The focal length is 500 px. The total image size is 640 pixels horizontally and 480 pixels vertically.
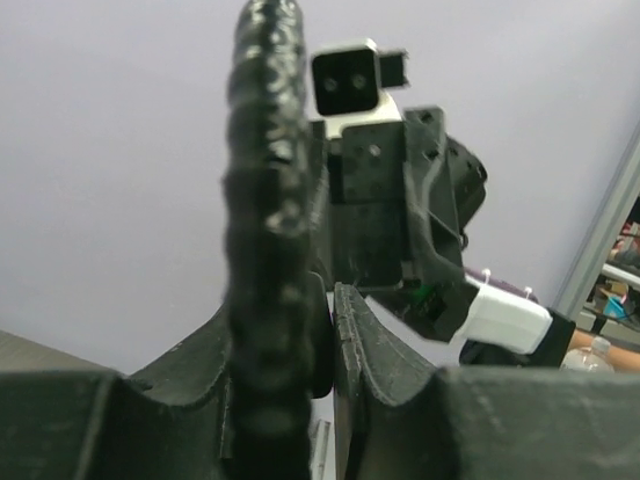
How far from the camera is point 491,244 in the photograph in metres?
0.768

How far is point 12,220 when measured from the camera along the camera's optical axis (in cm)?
83.8

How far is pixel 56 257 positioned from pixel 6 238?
0.096 meters

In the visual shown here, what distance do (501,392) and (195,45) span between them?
78.2 cm

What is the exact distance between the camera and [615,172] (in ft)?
2.370

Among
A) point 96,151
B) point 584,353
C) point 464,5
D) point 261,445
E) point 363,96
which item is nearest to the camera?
point 261,445

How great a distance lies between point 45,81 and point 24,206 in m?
0.214

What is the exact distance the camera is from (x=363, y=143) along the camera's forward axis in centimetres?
29.1

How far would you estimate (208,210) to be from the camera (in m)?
0.797

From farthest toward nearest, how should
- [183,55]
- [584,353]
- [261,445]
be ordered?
[584,353] → [183,55] → [261,445]

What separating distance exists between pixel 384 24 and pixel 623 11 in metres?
0.315

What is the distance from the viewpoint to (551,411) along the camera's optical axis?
0.110ft

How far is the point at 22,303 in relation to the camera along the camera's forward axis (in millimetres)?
876

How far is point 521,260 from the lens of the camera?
770mm

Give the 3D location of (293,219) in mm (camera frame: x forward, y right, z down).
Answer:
(85, -5, -3)

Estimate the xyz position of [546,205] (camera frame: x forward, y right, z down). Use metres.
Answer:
(0.744, 0.332, -0.051)

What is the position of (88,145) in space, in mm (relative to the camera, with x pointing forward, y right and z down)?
(788, -373, -152)

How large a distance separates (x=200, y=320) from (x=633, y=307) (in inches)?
31.01

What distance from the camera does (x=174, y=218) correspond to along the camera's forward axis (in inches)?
31.75

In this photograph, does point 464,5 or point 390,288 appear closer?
point 390,288

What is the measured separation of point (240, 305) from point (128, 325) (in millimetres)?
856

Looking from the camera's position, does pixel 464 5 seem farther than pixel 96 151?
No

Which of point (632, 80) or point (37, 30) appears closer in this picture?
point (632, 80)
